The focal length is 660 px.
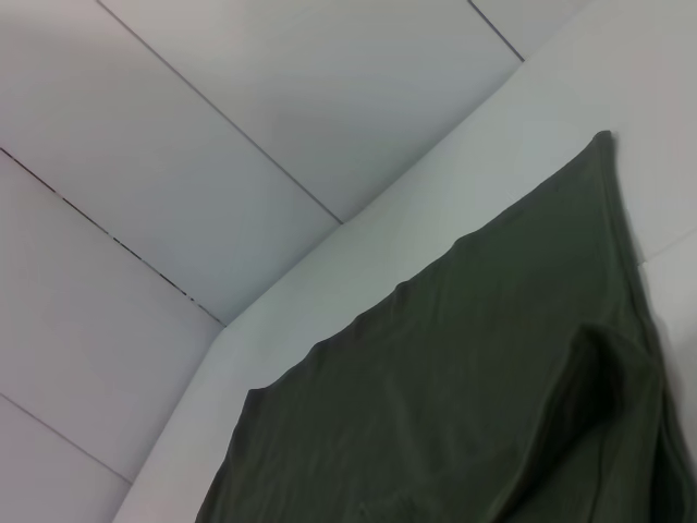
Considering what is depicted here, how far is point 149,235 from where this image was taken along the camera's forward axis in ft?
4.271

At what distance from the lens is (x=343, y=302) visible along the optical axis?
0.842 m

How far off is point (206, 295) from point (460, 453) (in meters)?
1.015

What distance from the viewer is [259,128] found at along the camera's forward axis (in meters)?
1.099

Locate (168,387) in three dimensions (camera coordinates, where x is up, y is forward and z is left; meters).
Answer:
(-0.233, 1.246, 0.350)

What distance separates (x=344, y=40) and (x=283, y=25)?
9.5 centimetres

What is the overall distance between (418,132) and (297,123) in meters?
0.199

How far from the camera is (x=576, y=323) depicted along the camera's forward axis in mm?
418

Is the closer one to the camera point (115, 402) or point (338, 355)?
point (338, 355)

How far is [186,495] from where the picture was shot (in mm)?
819

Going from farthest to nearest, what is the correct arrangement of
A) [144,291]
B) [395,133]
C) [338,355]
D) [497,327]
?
[144,291], [395,133], [338,355], [497,327]

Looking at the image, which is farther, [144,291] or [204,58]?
[144,291]

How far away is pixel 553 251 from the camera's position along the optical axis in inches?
19.86

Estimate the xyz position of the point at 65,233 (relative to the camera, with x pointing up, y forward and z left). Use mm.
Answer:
(56, 1271, 551)

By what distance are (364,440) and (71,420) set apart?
0.740m

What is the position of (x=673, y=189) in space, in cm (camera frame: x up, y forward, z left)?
(4.9, 44.3, -21.2)

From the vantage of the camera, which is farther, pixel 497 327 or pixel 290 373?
pixel 290 373

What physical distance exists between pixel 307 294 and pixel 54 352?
0.465m

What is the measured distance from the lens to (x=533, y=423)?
0.382 metres

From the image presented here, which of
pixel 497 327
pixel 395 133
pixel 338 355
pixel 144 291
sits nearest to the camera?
pixel 497 327

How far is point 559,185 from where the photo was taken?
1.889ft

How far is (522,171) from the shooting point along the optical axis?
668 millimetres

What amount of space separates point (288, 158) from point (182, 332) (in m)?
0.447
